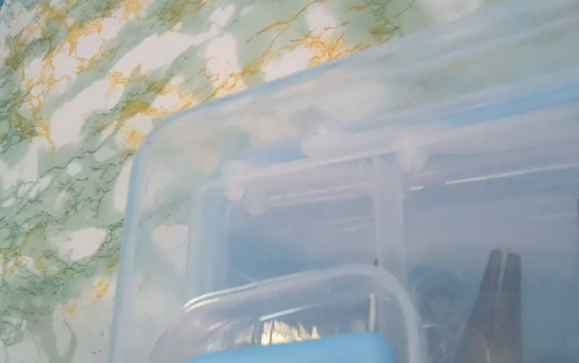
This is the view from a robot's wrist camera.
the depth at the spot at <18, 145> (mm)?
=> 412 millimeters from the camera.
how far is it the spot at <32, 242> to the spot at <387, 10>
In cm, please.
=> Close to 30.9 centimeters.
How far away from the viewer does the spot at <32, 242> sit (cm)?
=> Maybe 35.4 centimeters.
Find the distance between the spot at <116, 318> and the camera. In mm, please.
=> Around 279 millimeters.
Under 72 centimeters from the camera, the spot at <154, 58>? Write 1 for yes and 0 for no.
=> 1
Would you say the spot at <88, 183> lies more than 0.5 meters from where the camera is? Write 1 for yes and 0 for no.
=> 0
